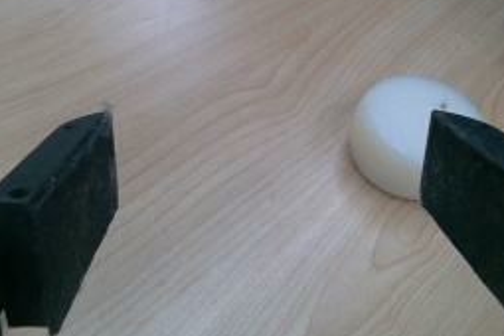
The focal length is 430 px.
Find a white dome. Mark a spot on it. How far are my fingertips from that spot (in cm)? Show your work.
Where the fingertips would meet: pixel (262, 141), depth: about 11.4 cm
White dome: pixel (408, 135), depth: about 20.8 cm
Forward = object depth - fingertip depth = 20.8 - 11.4 = 9.4 cm
Right of the fingertips: about 7.9 cm
Down from the fingertips: about 0.3 cm
Total distance = sqrt(forward^2 + right^2 + down^2) = sqrt(9.4^2 + 7.9^2 + 0.3^2) = 12.3 cm
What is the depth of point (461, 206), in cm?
8.5
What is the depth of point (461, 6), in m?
0.339
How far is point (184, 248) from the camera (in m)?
0.208
